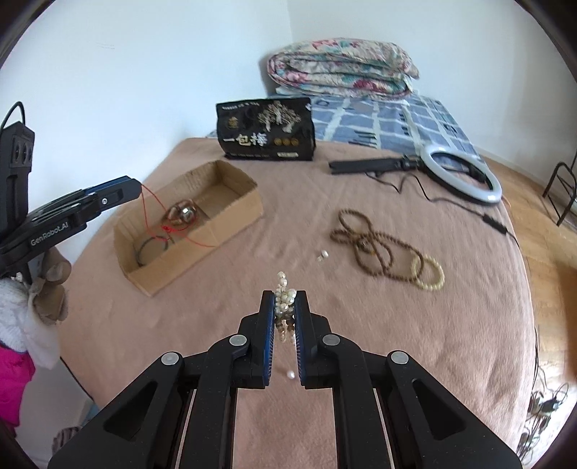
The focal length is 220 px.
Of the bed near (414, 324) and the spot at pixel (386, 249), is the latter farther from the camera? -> yes
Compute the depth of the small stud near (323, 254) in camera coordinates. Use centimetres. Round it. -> Its depth is about 32 cm.
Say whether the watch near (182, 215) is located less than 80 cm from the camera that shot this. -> yes
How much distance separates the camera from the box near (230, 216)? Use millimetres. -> 328 mm.
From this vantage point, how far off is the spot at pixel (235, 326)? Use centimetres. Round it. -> Looks like 26 cm.
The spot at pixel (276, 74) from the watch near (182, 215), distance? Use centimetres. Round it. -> They're about 95 cm apart.
